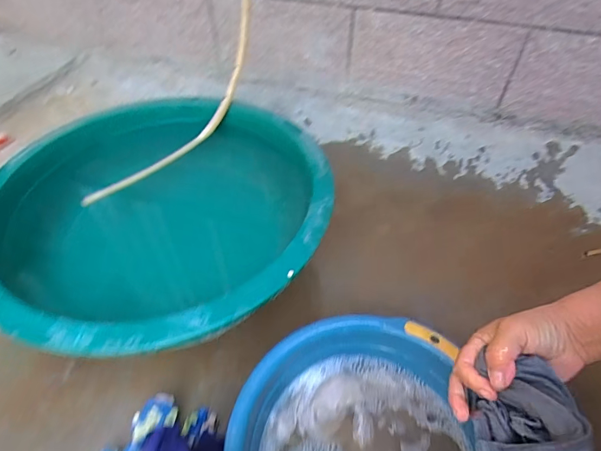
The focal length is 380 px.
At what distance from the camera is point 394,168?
976 millimetres

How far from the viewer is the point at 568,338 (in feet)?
1.103

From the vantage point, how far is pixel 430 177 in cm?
94.6

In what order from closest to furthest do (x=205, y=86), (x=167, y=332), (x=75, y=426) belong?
(x=167, y=332)
(x=75, y=426)
(x=205, y=86)

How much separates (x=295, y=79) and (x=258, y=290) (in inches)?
32.83

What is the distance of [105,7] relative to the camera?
1168 millimetres

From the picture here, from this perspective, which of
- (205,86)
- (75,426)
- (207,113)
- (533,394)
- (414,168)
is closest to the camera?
(533,394)

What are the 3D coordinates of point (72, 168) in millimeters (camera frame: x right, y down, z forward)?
(-431, -108, 707)

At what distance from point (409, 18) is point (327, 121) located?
31.6 cm

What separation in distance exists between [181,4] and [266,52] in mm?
265

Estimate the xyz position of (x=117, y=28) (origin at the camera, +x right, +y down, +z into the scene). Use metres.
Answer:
(-0.604, -0.649, 1.238)

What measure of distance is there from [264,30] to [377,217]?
61.6 centimetres

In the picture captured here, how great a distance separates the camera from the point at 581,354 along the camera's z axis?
337mm

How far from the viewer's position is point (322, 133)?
1.043 metres

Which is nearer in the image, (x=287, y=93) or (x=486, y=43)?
(x=486, y=43)

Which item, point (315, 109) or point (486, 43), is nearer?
point (486, 43)

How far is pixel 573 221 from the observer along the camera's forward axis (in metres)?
0.863

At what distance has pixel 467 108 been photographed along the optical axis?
1.026 m

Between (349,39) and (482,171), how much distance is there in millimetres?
509

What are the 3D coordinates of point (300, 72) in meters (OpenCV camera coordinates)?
(-0.001, -0.457, 1.130)

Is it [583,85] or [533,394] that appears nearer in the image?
[533,394]

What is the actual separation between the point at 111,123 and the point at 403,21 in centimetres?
71.0

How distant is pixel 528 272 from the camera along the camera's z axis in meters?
0.824
